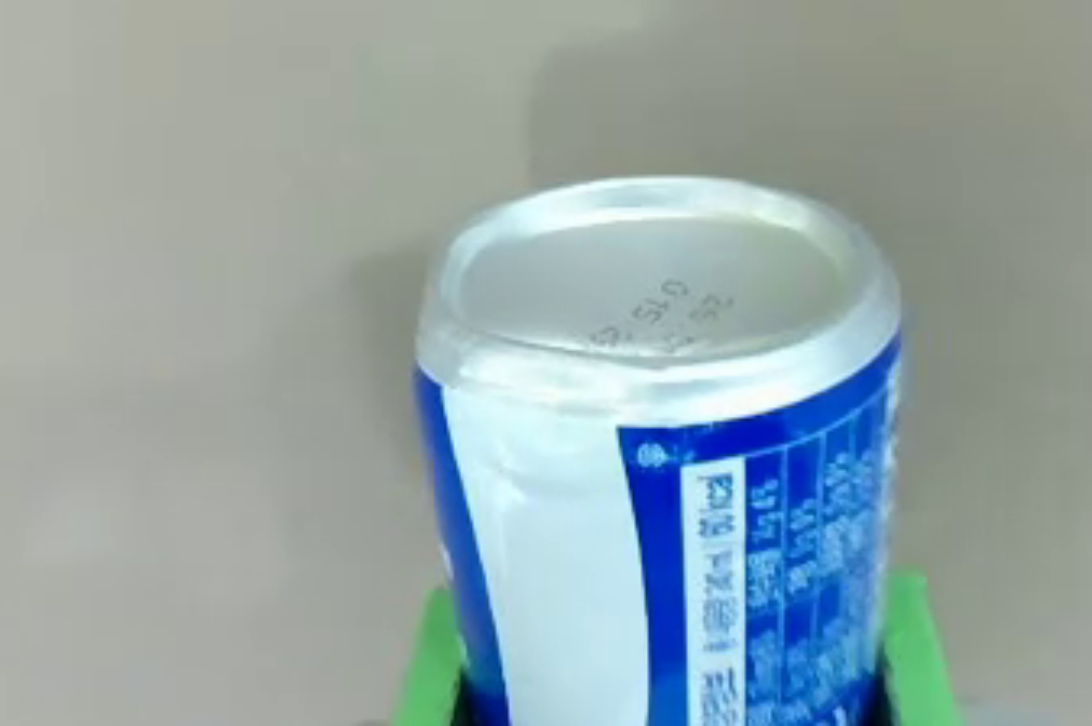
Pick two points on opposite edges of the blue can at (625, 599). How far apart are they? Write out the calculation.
Actual size ≈ 4.1 cm
Endpoints: (455, 599), (882, 599)
Apparent size = 882 - 455 = 427 px
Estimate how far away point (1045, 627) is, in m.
0.17
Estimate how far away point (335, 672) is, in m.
0.18
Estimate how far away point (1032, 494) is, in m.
0.15
